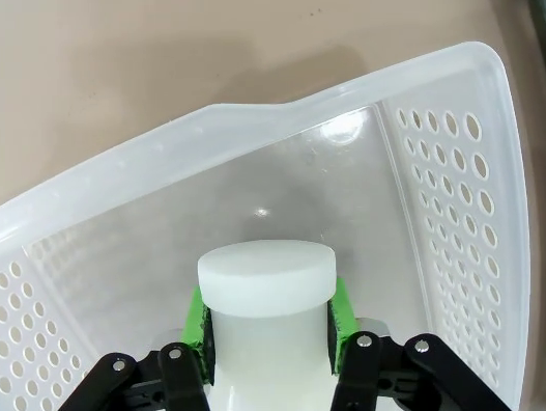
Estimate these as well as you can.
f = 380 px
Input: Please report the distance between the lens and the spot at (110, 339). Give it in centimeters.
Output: Around 17.8 centimeters.
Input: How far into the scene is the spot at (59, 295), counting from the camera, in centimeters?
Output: 16.8 centimeters or so.
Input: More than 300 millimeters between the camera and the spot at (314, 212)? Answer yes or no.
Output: no
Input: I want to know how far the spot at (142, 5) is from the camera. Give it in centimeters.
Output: That's 12.9 centimeters.
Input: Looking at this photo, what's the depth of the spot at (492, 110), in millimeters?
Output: The camera is 84 millimeters from the spot at (492, 110).
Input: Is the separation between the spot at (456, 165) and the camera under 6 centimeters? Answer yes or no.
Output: no
